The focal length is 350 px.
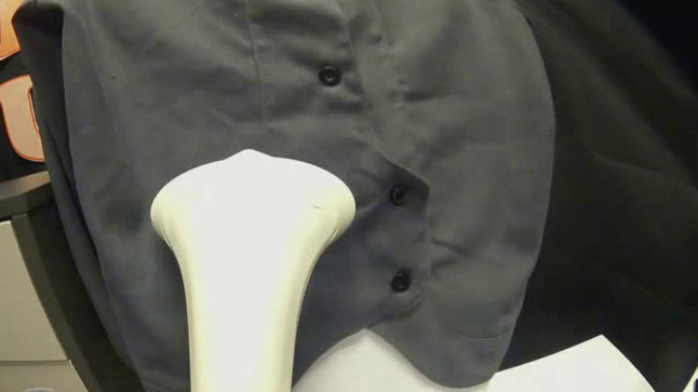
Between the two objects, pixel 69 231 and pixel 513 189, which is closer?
pixel 69 231

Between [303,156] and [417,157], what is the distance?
86 millimetres

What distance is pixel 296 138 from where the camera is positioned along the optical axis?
0.244 meters

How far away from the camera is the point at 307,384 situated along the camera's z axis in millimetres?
259

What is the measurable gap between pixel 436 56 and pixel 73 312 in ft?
1.271

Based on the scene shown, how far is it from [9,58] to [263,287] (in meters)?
1.155

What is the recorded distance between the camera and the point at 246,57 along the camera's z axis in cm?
23.2

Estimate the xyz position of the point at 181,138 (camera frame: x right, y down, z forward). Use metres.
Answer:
(-0.108, -0.049, 0.219)

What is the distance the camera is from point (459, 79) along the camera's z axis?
27.6cm

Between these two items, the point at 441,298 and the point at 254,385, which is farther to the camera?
the point at 441,298

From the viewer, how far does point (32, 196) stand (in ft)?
0.575

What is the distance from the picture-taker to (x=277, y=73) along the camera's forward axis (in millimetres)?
239

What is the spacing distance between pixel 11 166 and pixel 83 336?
36.55 inches

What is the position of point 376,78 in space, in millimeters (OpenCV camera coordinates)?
(27, -103, 257)

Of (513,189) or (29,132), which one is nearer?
(513,189)

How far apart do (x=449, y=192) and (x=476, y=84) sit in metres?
0.115

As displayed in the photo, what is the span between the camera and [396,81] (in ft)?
0.858

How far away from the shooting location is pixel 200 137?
0.224 metres

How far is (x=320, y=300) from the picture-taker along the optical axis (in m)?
0.255

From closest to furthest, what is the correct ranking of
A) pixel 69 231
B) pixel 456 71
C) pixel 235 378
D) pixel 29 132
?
pixel 235 378 → pixel 69 231 → pixel 456 71 → pixel 29 132

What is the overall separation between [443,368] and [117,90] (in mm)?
388

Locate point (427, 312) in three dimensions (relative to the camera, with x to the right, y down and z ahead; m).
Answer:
(0.071, 0.107, 0.282)

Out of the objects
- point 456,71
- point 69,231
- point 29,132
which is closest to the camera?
point 69,231
